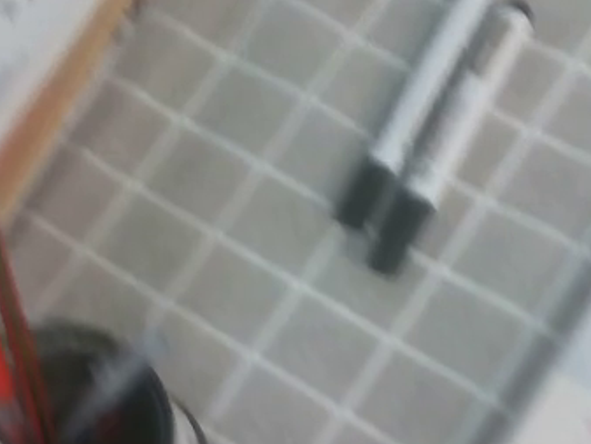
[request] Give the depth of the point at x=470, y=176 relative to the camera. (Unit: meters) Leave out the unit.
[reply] 0.482
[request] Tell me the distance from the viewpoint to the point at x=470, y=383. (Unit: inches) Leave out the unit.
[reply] 17.7
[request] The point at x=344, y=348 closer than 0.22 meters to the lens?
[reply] Nope.
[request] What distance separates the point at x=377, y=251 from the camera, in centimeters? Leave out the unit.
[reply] 46.6
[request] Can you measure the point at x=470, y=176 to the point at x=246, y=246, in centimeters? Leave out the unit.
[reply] 10.6
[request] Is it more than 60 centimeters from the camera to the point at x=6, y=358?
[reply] Nope.
